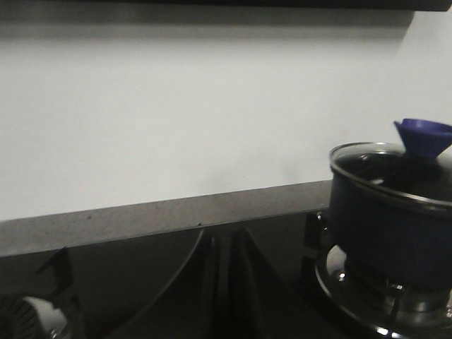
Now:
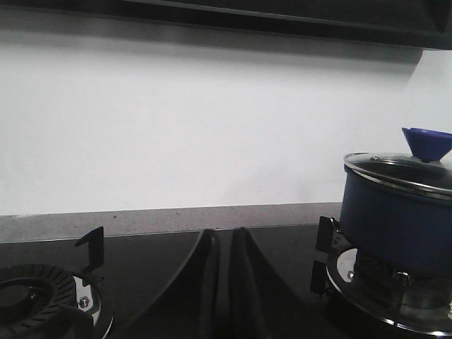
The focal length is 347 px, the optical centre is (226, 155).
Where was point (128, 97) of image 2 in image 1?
[88, 89]
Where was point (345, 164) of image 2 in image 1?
[332, 166]
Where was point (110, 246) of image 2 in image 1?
[83, 256]
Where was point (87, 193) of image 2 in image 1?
[55, 195]
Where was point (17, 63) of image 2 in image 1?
out of view
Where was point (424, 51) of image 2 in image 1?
[417, 12]
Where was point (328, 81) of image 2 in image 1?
[312, 53]
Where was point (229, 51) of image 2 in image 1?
[200, 28]
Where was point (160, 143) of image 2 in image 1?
[131, 136]
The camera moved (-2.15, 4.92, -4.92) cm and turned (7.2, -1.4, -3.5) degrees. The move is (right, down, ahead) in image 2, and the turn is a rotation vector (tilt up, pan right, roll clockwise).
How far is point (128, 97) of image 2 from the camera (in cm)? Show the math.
In image 1: (88, 89)
Lens distortion: small
Corrected for the turn = (88, 89) rotated by (-7.2, 1.4, 3.5) degrees = (103, 126)
Shift in y = 126 − 97 = 29 px
Pixels from centre = 126 − 155 = -29 px
Depth = (focal length × move down − pixels from centre × move ahead) / shift = (347 × 4.92 − (-29) × (-4.92)) / 29 = (1707.24 − 142.68) / 29 = 1564.56 / 29 = 54.0 cm
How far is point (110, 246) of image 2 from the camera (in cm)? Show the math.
In image 1: (83, 256)
Lens distortion: small
Corrected for the turn = (83, 256) rotated by (-7.2, 1.4, 3.5) degrees = (79, 295)
Shift in y = 295 − 246 = 49 px
Pixels from centre = 295 − 155 = 140 px
Depth = (focal length × move down − pixels from centre × move ahead) / shift = (347 × 4.92 − 140 × (-4.92)) / 49 = (1707.24 − (-688.8)) / 49 = 2396.04 / 49 = 48.9 cm
